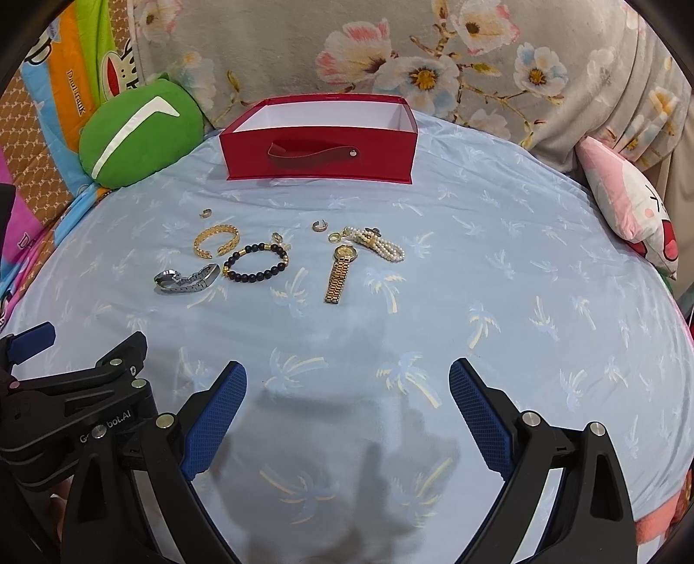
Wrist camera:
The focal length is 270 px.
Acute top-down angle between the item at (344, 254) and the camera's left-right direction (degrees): 84
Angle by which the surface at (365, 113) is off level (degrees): 85
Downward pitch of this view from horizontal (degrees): 47
